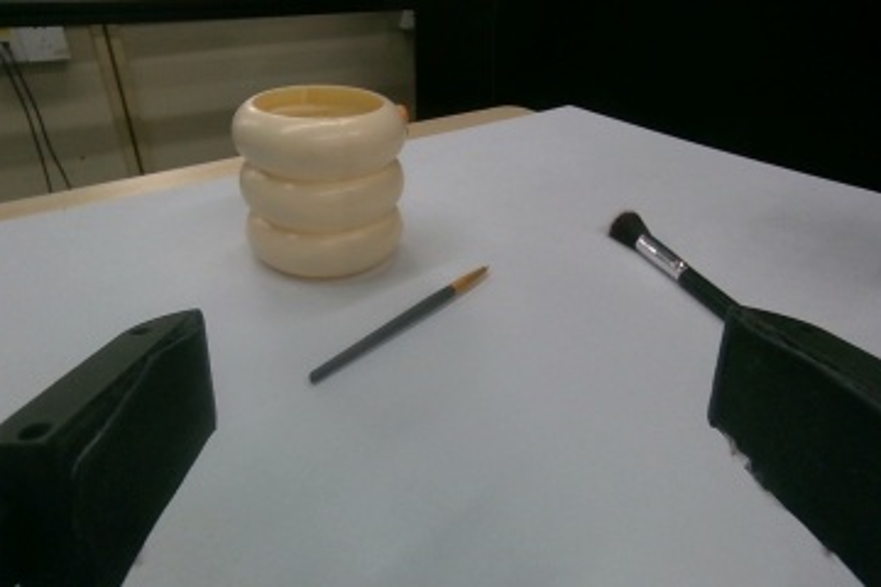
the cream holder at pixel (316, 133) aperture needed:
0.096 m
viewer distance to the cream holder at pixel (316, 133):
0.282 m
